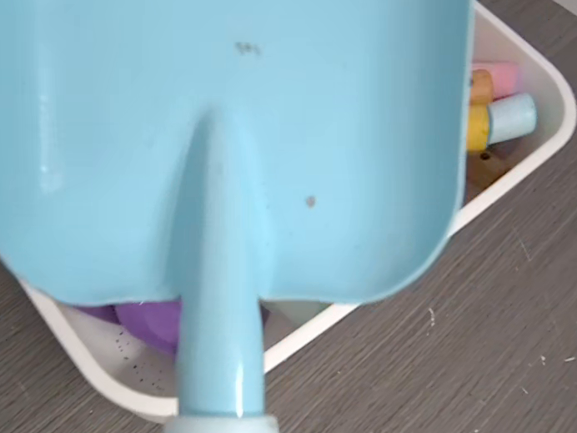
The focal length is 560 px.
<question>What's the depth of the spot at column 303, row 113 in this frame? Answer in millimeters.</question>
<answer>The depth is 114 millimeters.</answer>
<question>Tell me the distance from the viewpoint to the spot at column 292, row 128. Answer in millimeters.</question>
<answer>It's 113 millimeters away.</answer>
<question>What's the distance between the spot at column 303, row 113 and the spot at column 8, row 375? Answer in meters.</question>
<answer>~0.27 meters</answer>
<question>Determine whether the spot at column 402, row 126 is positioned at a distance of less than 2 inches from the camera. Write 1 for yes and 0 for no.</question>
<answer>0</answer>
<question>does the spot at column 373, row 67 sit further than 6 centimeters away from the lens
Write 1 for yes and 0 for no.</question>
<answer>1</answer>
